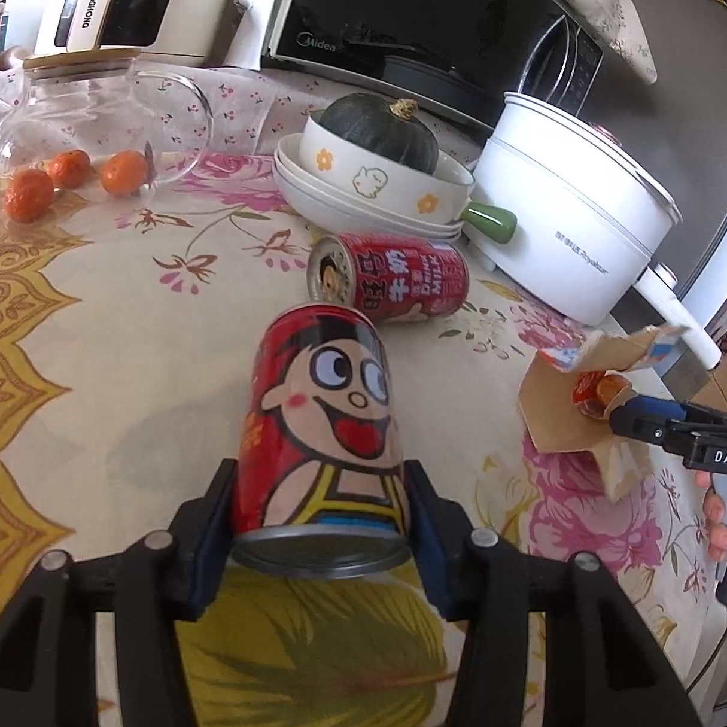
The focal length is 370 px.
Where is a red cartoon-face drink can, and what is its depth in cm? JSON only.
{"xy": [321, 506], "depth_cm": 8.0}
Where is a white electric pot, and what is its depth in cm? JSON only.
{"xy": [593, 217], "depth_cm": 22.7}
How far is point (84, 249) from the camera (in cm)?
18.5
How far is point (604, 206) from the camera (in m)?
0.216
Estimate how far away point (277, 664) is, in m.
0.088
